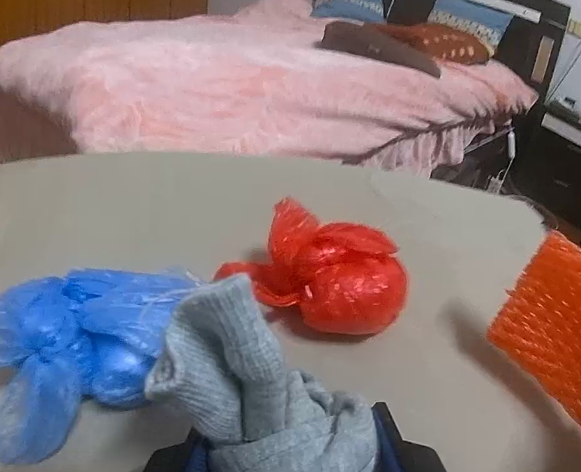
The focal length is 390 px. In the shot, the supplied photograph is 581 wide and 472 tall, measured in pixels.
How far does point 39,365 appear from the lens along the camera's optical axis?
11.9 cm

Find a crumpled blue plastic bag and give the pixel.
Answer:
(63, 337)

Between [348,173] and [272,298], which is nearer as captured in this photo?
[272,298]

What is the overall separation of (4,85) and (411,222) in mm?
1028

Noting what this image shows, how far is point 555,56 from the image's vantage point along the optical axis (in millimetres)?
1521

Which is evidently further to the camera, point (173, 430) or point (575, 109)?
point (575, 109)

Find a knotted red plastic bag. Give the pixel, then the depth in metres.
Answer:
[338, 280], 0.170 metres

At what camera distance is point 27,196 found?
0.28 m

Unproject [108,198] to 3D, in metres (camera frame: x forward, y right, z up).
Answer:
(0.274, -0.136, 0.033)

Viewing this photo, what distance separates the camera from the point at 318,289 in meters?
0.17

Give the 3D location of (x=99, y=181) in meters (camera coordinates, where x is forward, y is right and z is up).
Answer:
(0.295, -0.156, 0.051)

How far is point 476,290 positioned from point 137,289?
0.20 metres

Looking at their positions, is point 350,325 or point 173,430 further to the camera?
point 350,325

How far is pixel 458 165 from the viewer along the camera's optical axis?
110.0 cm

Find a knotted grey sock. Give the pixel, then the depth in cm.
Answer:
[267, 420], 8.6 cm

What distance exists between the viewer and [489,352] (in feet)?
0.61

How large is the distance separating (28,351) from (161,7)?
3.43m

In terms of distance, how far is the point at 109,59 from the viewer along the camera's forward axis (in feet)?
1.70

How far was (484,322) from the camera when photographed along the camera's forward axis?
205mm

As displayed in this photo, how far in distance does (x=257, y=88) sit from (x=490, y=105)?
90.9cm
